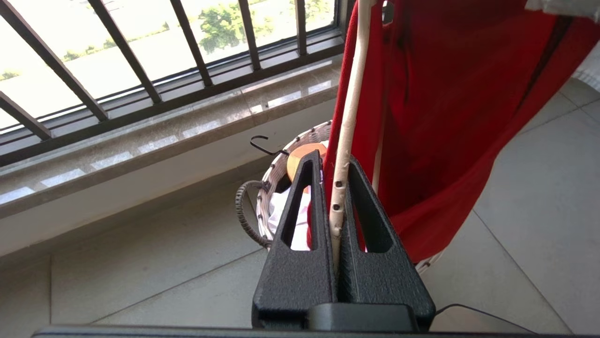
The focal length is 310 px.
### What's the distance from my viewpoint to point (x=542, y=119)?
around 114 centimetres

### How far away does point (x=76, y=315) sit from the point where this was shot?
around 82 centimetres

